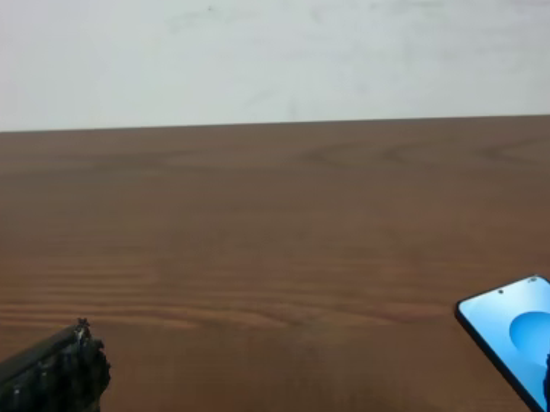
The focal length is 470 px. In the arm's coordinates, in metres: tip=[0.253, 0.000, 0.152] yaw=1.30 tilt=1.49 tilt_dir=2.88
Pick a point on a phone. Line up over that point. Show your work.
Phone: at (511, 316)
Going straight down, the gripper lands: below the picture
Error right in the picture ≈ 0.113 m
Error up in the picture ≈ 0.161 m
Picture right, in the arm's axes = (cos(yaw), sin(yaw)) = (cos(1.30), sin(1.30)) = (0.267, 0.964)
Picture up, in the arm's axes = (-sin(yaw), cos(yaw)) = (-0.964, 0.267)
Move = error right × picture right + error up × picture up = 0.113 × (0.267, 0.964) + 0.161 × (-0.964, 0.267) = (-0.125, 0.152) m
Goal = tip + move = (0.253, 0.000) + (-0.125, 0.152) = (0.128, 0.152) m
Length of the move = √((-0.125)² + 0.152²) = 0.197 m
Lined up before moving (within 0.02 m)? 0.197 ≥ 0.02, so no
